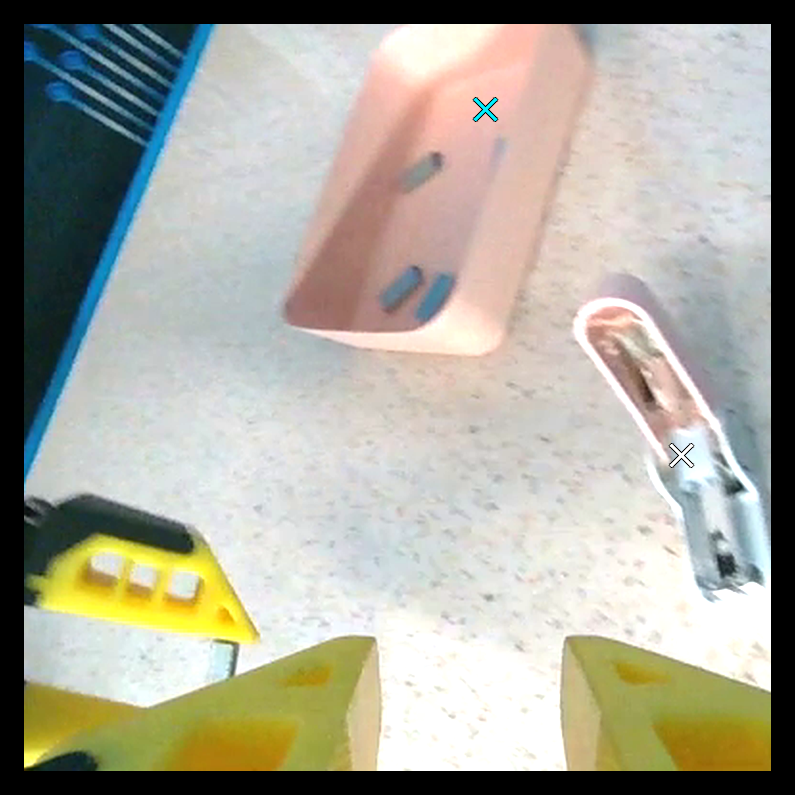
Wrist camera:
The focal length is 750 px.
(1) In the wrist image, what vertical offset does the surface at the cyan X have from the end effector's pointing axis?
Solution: 31 mm up
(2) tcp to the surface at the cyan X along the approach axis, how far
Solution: About 363 mm
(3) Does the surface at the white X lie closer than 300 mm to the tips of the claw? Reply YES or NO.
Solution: YES
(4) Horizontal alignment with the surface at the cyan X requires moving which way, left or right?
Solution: Right
